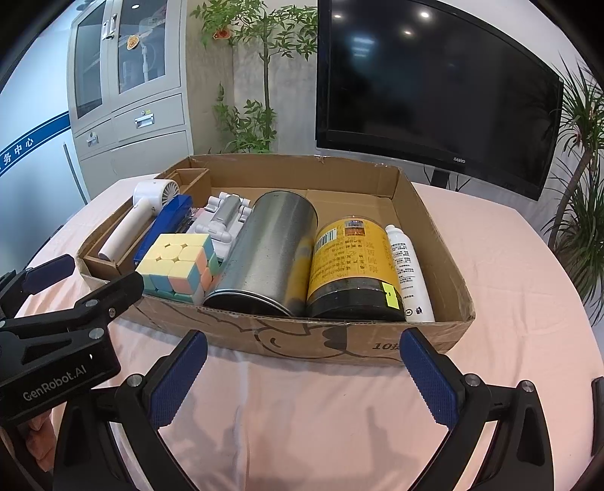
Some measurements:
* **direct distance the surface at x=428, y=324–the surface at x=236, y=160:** 17.3 in
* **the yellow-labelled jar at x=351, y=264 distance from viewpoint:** 6.8 in
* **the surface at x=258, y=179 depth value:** 17.7 in
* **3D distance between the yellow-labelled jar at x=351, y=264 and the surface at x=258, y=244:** 3.1 in
